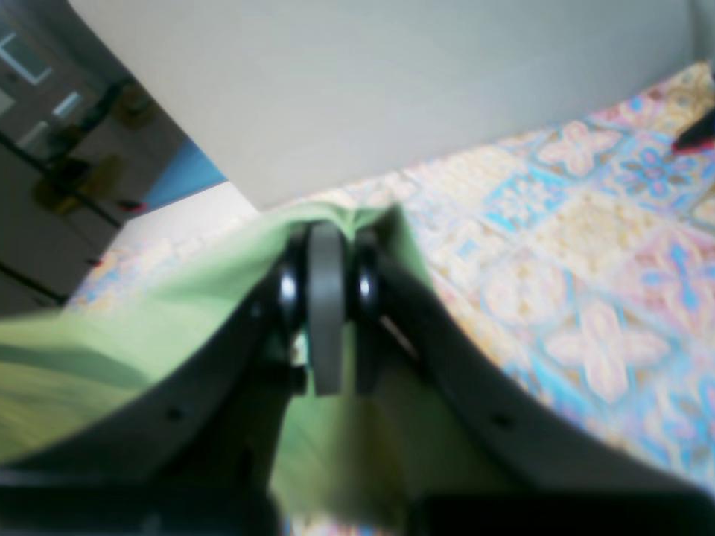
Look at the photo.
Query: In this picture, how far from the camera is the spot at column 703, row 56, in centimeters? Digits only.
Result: 43.7
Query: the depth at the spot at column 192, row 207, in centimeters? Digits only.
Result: 100.3
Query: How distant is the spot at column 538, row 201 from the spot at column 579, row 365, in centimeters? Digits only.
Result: 19.6
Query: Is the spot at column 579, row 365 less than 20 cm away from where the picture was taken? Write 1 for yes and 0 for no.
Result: 0
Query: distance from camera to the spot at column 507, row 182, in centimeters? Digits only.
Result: 50.5
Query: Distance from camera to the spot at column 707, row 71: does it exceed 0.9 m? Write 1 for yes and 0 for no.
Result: 0
